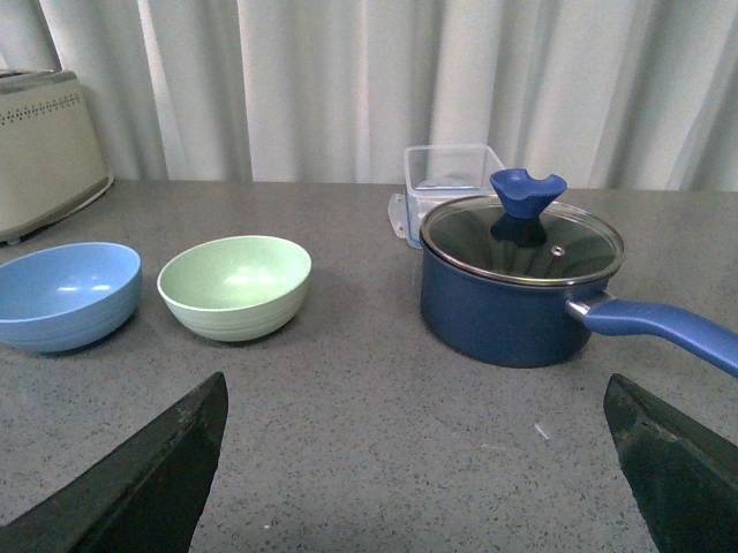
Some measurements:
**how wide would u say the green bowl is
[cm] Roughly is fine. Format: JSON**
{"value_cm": 13}

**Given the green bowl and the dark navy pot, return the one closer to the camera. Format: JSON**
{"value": "dark navy pot"}

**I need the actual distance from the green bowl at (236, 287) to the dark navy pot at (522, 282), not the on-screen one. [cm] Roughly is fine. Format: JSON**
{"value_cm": 28}

